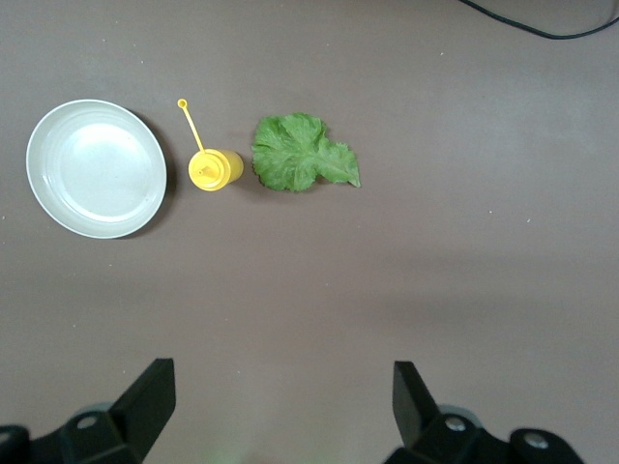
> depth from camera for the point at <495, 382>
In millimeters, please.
about 645 mm
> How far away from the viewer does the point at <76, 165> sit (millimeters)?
about 551 mm
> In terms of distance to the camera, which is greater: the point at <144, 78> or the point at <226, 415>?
the point at <226, 415>
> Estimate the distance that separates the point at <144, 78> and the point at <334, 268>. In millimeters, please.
about 398 mm
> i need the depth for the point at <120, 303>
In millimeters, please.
about 602 mm
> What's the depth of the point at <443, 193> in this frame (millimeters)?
about 581 mm
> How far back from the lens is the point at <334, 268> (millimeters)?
about 599 mm
